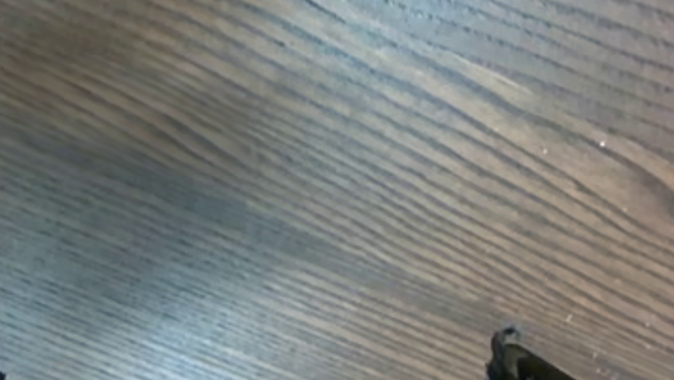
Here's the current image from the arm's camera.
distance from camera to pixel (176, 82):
18.3 cm
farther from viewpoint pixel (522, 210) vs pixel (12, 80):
pixel (522, 210)
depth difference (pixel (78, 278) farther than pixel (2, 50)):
2.8 cm
